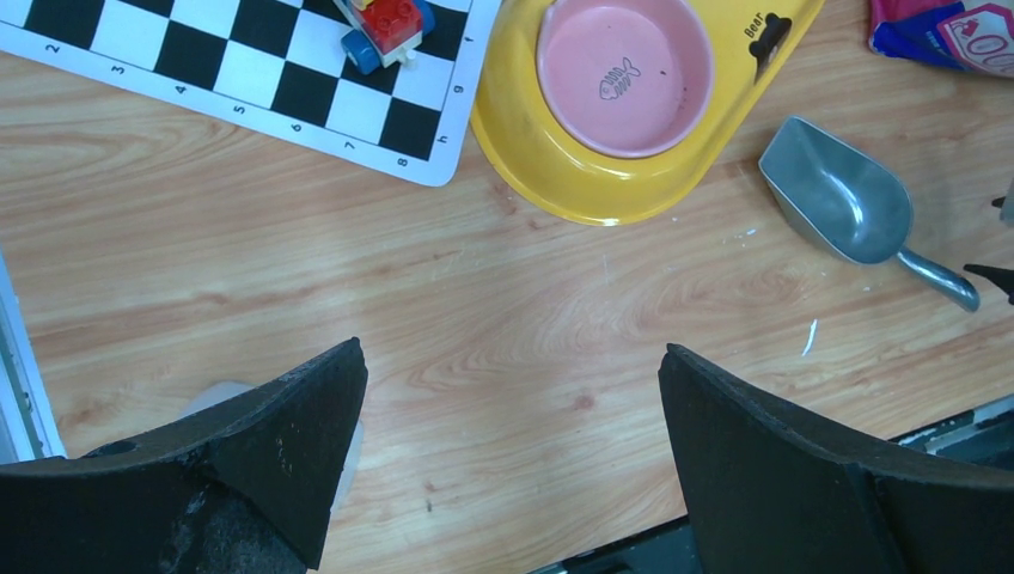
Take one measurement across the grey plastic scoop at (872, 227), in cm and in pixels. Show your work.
True size ≈ 7.2 cm
Edge pixels: (852, 262), (900, 181)
Apparent size = √((900 − 852)² + (262 − 181)²) = 94 px
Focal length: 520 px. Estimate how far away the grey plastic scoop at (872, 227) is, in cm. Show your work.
Depth = focal length × true size ÷ apparent size = 520 × 7.2 ÷ 94 = 39.8 cm
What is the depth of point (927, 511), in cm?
5.4
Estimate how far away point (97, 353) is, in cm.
33.2
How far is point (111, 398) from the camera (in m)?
0.334
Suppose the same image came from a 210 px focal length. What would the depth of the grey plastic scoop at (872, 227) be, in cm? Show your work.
Depth = focal length × true size ÷ apparent size = 210 × 7.2 ÷ 94 = 16.1 cm
